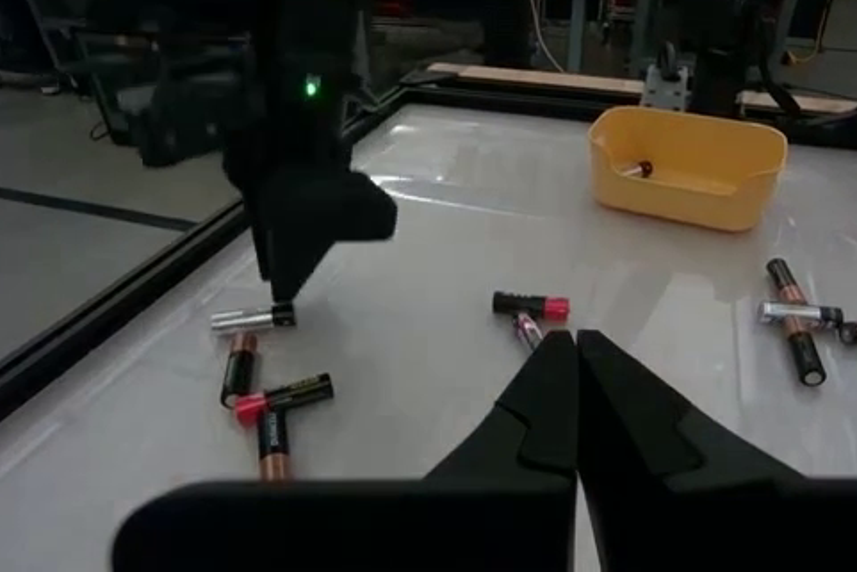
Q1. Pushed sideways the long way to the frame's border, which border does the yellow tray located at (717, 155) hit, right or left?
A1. left

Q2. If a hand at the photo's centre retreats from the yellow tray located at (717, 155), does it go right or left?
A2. left

